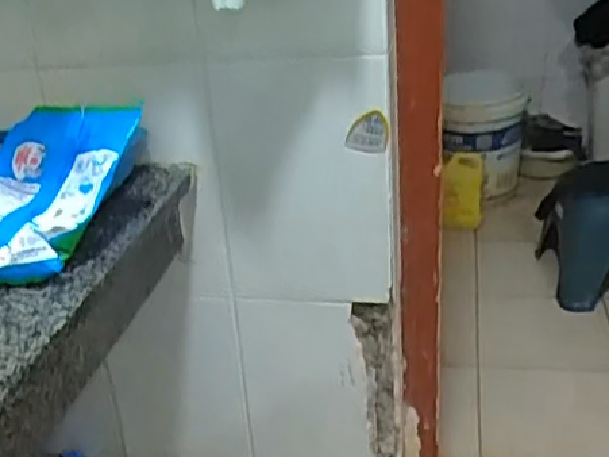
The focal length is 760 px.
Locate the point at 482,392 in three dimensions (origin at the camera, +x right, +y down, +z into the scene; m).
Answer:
(0.388, 0.358, 1.692)

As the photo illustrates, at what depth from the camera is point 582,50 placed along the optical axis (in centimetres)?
224.6

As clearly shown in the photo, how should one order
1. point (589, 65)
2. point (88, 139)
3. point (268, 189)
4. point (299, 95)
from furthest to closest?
1. point (589, 65)
2. point (268, 189)
3. point (299, 95)
4. point (88, 139)

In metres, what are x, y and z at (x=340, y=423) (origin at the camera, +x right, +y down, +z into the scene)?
(0.049, 0.262, 1.030)

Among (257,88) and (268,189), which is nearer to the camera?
(257,88)

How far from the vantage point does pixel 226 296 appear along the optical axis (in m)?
0.967

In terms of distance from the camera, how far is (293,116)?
2.841 ft

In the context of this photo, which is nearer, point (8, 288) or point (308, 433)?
point (8, 288)

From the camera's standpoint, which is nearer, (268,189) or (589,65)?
(268,189)

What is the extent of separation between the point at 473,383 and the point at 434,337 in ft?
2.322

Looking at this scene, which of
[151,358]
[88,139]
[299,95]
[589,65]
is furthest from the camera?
[589,65]

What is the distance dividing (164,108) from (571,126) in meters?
1.762

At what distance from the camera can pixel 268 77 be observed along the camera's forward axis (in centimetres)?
83.1

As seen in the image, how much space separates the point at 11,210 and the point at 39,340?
181 mm

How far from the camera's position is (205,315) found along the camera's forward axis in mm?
996

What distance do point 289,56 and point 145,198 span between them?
8.54 inches

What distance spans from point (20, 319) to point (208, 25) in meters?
0.360

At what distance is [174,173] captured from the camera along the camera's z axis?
2.845 ft

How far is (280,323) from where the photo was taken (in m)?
0.967

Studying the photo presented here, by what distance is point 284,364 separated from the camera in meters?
1.001

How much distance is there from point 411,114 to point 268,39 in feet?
0.783

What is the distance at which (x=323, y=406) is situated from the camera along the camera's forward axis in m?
1.022

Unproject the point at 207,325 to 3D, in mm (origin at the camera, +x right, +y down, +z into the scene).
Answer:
(-129, 128, 1005)
